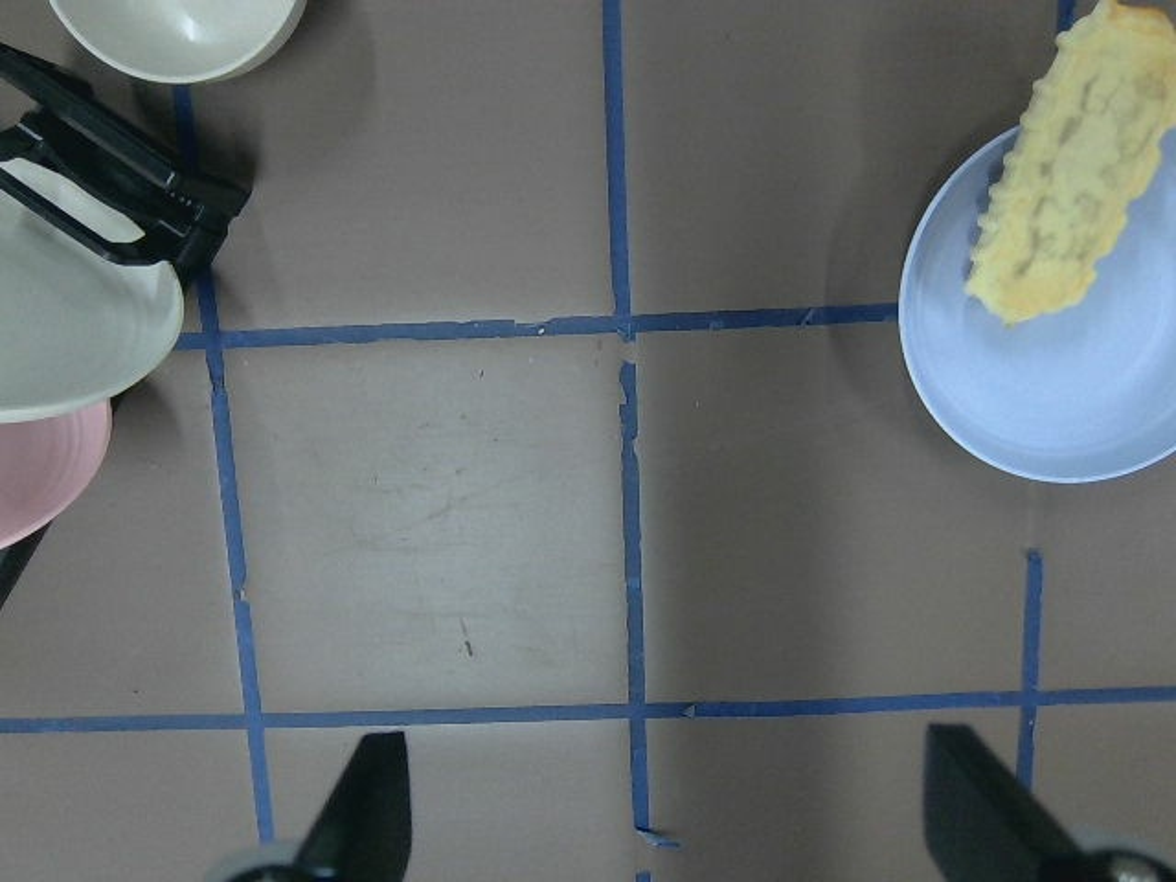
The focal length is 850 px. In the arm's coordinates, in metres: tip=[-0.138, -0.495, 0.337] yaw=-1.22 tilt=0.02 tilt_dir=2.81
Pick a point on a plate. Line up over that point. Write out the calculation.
Plate: at (1062, 395)
Where the gripper would land: (625, 465)
Offset right in the picture ≈ 0.251 m
Offset up in the picture ≈ 0.036 m
Picture right, in the arm's axes = (cos(yaw), sin(yaw)) = (cos(-1.22), sin(-1.22)) = (0.344, -0.939)
Picture up, in the arm's axes = (-sin(yaw), cos(yaw)) = (0.939, 0.344)
Move = offset right * picture right + offset up * picture up = 0.251 * (0.344, -0.939) + 0.036 * (0.939, 0.344) = (0.120, -0.223) m
Goal = tip + move = (-0.138, -0.495) + (0.120, -0.223) = (-0.018, -0.718) m
Distance to move = sqrt(0.120^2 + (-0.223)^2) = 0.253 m
Already lined up (within 0.02 m)? 0.253 >= 0.02, so no
